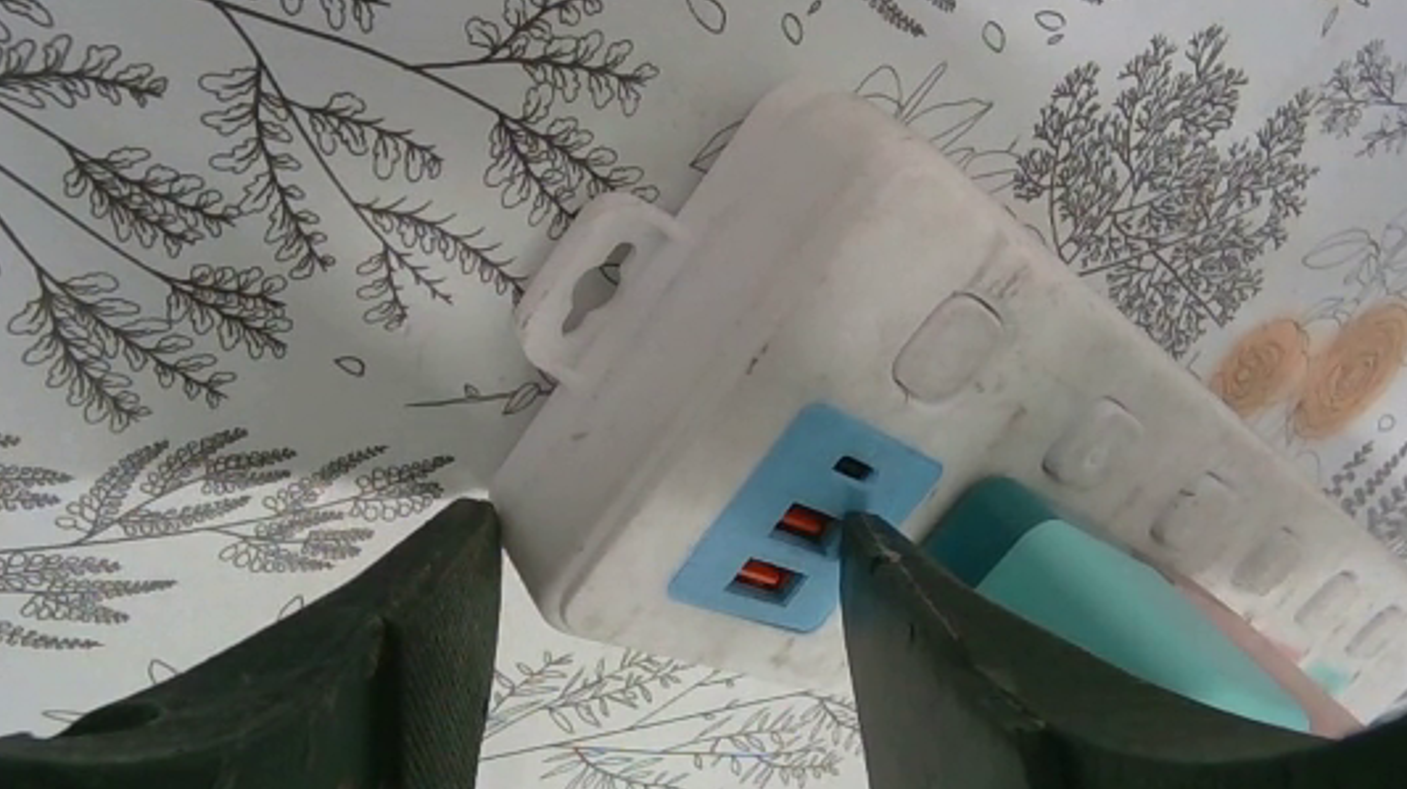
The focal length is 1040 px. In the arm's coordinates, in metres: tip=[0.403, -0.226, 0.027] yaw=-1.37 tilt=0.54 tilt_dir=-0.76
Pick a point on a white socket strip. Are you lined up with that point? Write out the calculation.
White socket strip: pixel (835, 267)
Going straight down, the gripper lands at: (666, 525)
Gap right in the image: about 0.017 m
Gap up in the image: about 0.043 m
Image right, in the arm's axes = (cos(yaw), sin(yaw)) = (cos(-1.37), sin(-1.37)) = (0.199, -0.980)
Image up, in the arm's axes = (-sin(yaw), cos(yaw)) = (0.980, 0.199)
Move = gap right * image right + gap up * image up = 0.017 * (0.199, -0.980) + 0.043 * (0.980, 0.199) = (0.046, -0.008) m
Target = tip + move = (0.403, -0.226) + (0.046, -0.008) = (0.449, -0.234) m
Distance to move = sqrt(0.046^2 + (-0.008)^2) = 0.047 m
Lined up (within 0.02 m)? 0.047 >= 0.02, so no
